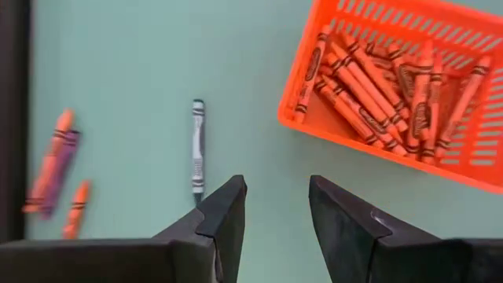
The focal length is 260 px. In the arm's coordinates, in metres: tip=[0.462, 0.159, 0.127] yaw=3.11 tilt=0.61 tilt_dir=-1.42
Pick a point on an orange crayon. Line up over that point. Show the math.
Orange crayon: at (481, 69)
Going straight down, the gripper lands at: (282, 198)
Gap right in the picture ≈ 0.155 m
Gap up in the picture ≈ 0.093 m
Picture right, in the arm's axes = (cos(yaw), sin(yaw)) = (cos(3.11), sin(3.11)) = (-1.000, 0.032)
Picture up, in the arm's axes = (-sin(yaw), cos(yaw)) = (-0.032, -1.000)
Move = gap right * picture right + gap up * picture up = 0.155 * (-1.000, 0.032) + 0.093 * (-0.032, -1.000) = (-0.158, -0.088) m
Goal = tip + move = (0.462, 0.159) + (-0.158, -0.088) = (0.304, 0.071) m
Distance to move = sqrt((-0.158)^2 + (-0.088)^2) = 0.181 m
Already lined up (within 0.02 m)? 0.181 >= 0.02, so no
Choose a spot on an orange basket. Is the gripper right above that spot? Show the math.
Orange basket: at (401, 22)
Going straight down, the gripper lands at: (282, 198)
Gap right in the picture ≈ 0.092 m
Gap up in the picture ≈ 0.122 m
Picture right, in the arm's axes = (cos(yaw), sin(yaw)) = (cos(3.11), sin(3.11)) = (-1.000, 0.032)
Picture up, in the arm's axes = (-sin(yaw), cos(yaw)) = (-0.032, -1.000)
Move = gap right * picture right + gap up * picture up = 0.092 * (-1.000, 0.032) + 0.122 * (-0.032, -1.000) = (-0.096, -0.119) m
Goal = tip + move = (0.462, 0.159) + (-0.096, -0.119) = (0.366, 0.040) m
Distance to move = sqrt((-0.096)^2 + (-0.119)^2) = 0.153 m
Lined up (within 0.02 m)? 0.153 >= 0.02, so no
